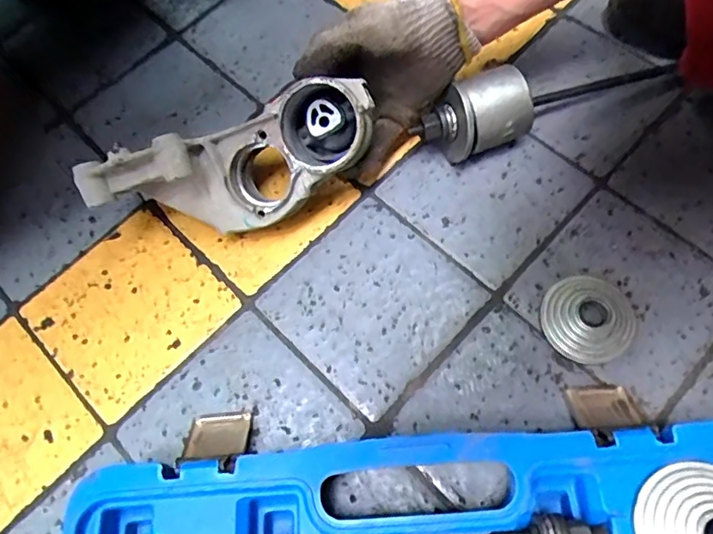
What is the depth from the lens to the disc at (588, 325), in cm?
43.6
